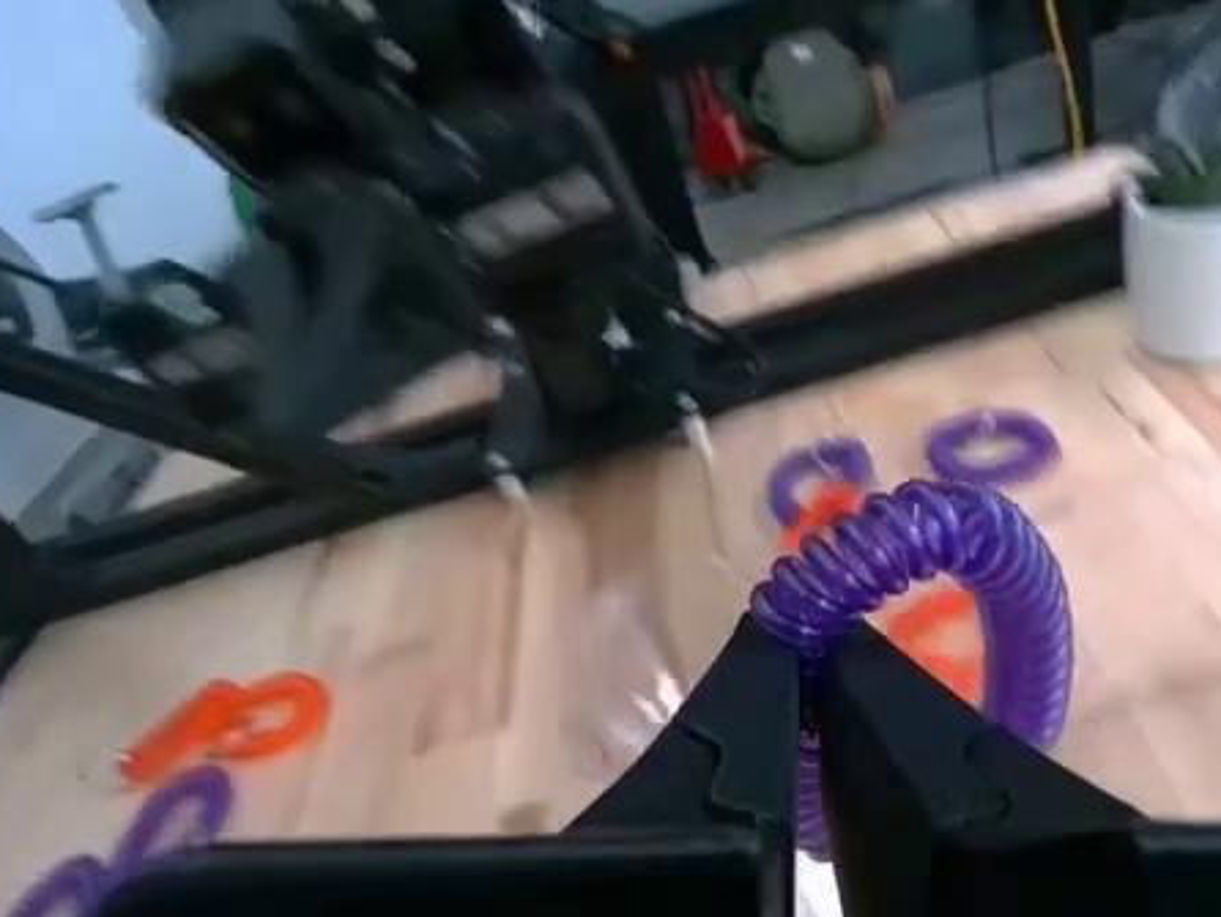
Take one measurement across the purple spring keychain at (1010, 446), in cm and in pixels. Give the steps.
Actual size ≈ 5.9 cm
Edge pixels: (926, 446), (1058, 446)
Size in the image = 1058 - 926 = 132 px
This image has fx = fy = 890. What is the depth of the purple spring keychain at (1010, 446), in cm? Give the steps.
Depth = focal length * actual size / size in the image = 890 * 5.9 / 132 = 39.8 cm
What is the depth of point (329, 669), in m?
0.420
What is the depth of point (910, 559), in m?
0.100
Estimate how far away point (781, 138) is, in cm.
316.9
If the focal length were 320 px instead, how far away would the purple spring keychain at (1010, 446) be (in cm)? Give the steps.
Depth = focal length * actual size / size in the image = 320 * 5.9 / 132 = 14.3 cm
